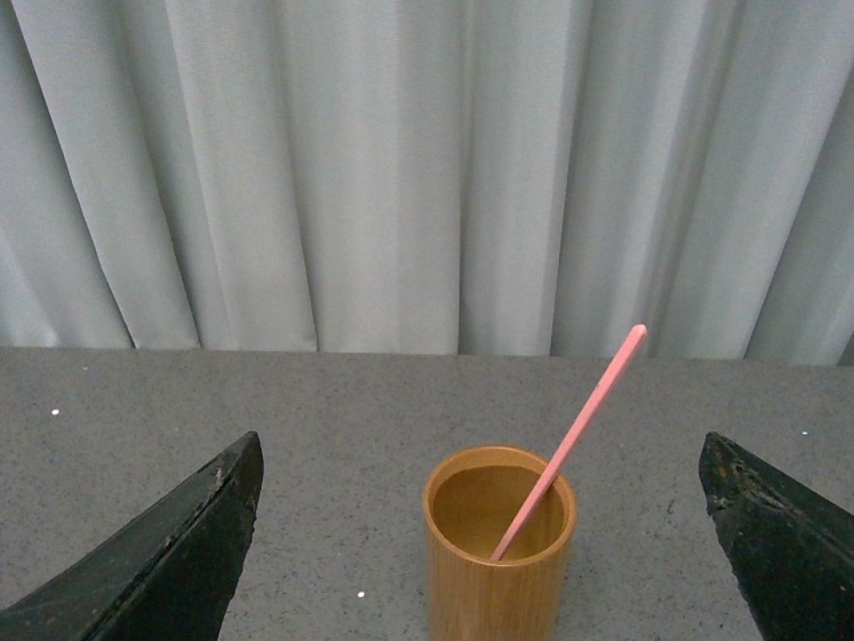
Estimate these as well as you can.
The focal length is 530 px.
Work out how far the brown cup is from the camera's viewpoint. 0.333 metres
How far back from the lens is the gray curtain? 0.531 metres
